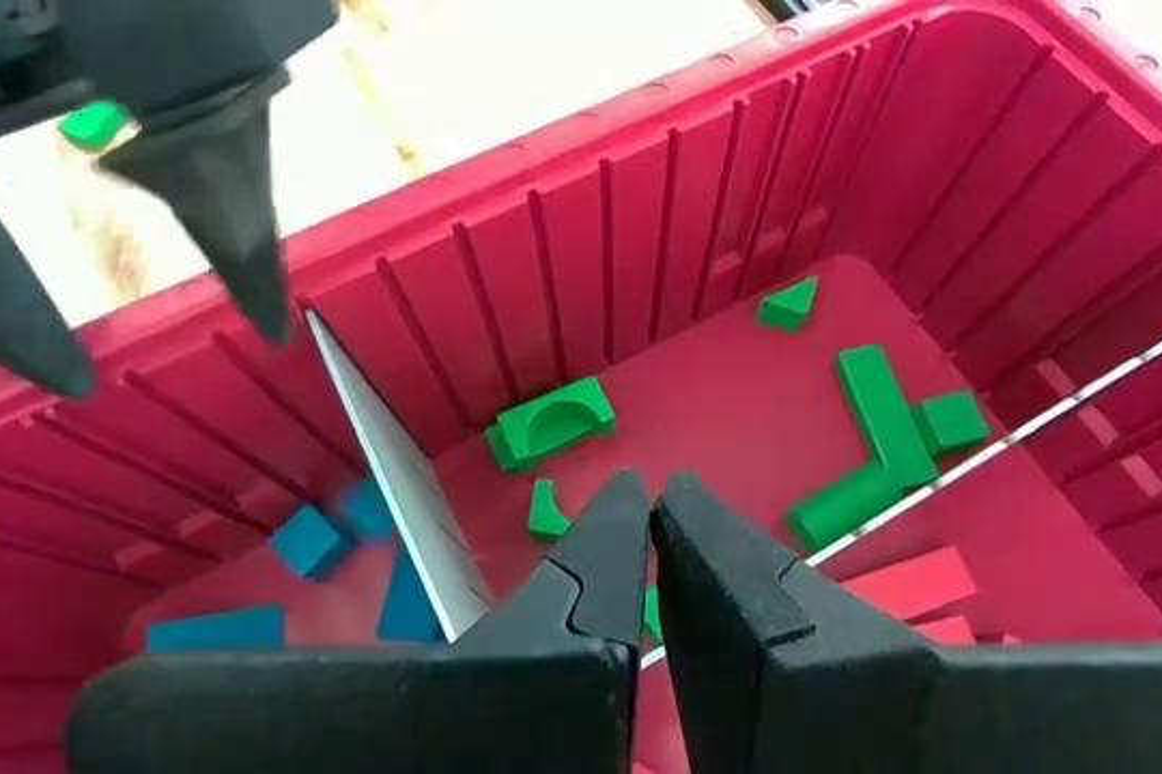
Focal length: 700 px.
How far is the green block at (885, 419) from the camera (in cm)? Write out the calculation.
Real span ≈ 9.1 cm
Opposite edges: (854, 349), (916, 486)
Apparent span = sqrt((916 - 854)^2 + (486 - 349)^2) = 150 px
Distance = focal length * real span / apparent span = 700 * 9.1 / 150 = 42.5 cm
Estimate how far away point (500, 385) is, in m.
0.39
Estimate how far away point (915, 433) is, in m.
0.42
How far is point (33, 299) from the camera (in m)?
0.22
